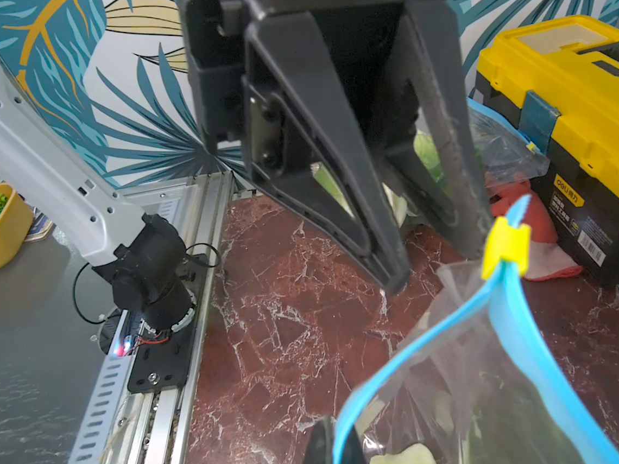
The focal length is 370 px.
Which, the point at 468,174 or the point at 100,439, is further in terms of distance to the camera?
the point at 100,439

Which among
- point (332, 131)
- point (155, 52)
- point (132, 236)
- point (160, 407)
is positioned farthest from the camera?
point (155, 52)

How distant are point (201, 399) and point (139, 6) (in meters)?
0.530

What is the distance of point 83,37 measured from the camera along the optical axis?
1.932 ft

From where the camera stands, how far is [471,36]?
59.3 centimetres

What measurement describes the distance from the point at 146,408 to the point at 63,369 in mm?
146

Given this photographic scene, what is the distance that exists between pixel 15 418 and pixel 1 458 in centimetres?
4.4

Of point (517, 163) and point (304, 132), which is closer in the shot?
point (304, 132)

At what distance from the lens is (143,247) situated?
41.1 centimetres

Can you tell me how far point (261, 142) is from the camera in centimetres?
13.8

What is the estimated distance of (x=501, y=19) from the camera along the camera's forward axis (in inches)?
22.74

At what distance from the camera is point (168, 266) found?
43.3 centimetres

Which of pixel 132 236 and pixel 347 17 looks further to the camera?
pixel 132 236

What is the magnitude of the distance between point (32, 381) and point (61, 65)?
45.0cm

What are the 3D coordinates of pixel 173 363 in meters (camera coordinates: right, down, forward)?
(-0.168, 0.153, 0.469)

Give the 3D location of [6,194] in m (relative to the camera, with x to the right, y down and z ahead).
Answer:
(-0.555, -0.066, 0.707)

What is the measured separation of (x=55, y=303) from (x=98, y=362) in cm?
15.2

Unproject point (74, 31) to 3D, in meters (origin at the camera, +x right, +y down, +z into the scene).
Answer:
(-0.359, -0.287, 0.583)

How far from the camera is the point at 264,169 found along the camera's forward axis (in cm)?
14.6

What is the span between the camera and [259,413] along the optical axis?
414mm

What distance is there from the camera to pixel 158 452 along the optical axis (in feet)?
1.337

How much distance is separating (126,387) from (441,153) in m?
0.475

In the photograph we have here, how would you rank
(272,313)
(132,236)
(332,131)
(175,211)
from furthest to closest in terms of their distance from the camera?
1. (175,211)
2. (272,313)
3. (132,236)
4. (332,131)
